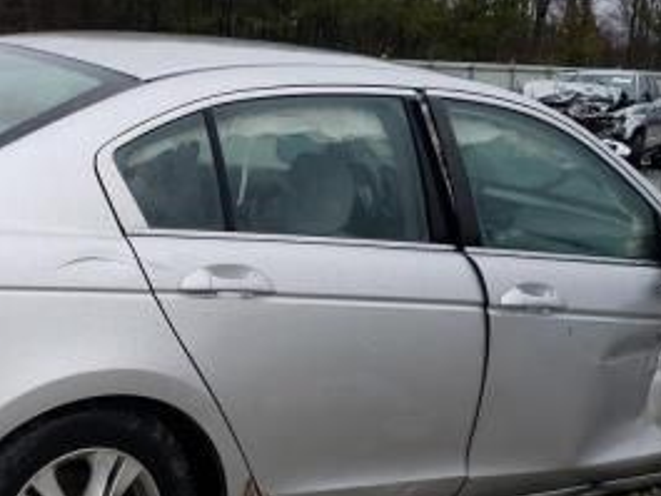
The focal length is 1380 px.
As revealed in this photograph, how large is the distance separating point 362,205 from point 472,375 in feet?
1.94

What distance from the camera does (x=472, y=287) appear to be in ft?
13.4

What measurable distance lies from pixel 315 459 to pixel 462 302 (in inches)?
25.7

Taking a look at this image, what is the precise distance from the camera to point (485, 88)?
451cm

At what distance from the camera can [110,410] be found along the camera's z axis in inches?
130

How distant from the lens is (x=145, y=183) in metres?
3.50

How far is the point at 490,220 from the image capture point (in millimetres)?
4270

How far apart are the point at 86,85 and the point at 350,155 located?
80 cm

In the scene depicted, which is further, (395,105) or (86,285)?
(395,105)

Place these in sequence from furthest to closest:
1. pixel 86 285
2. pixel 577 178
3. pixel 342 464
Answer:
pixel 577 178, pixel 342 464, pixel 86 285

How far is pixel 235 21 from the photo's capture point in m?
42.7

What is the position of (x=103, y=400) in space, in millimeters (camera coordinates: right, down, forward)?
(-545, 366, 3287)

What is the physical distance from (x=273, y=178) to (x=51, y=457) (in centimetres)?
104

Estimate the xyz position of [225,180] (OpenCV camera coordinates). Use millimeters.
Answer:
(-278, -179, 3679)

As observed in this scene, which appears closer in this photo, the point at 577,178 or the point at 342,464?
the point at 342,464

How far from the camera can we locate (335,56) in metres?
4.37

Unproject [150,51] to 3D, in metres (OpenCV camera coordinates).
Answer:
(-0.53, -0.58, 4.05)

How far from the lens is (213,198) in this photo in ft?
11.9

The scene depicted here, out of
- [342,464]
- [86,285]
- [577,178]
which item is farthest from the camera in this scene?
[577,178]

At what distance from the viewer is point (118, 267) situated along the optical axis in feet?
10.9

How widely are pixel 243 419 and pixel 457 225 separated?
994 millimetres

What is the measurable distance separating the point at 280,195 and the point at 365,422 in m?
0.67
